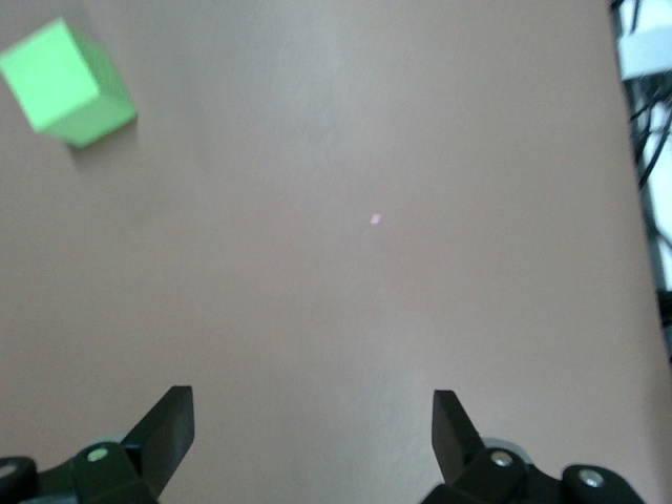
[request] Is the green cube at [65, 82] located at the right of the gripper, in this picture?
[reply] Nope
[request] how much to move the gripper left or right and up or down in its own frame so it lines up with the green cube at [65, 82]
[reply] Left by 7.9 inches and up by 7.2 inches
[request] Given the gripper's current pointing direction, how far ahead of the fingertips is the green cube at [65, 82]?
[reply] Around 6.4 inches
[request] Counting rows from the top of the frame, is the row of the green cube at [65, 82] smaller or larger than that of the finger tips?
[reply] Smaller
